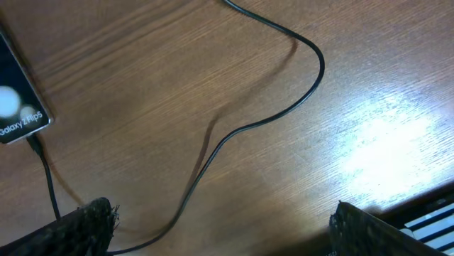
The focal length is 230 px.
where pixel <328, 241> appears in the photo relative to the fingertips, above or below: below
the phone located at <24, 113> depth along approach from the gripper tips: 17.8 cm
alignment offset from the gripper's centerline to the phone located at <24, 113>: left: 23.8 cm, then down: 2.5 cm
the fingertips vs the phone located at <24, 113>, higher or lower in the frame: lower
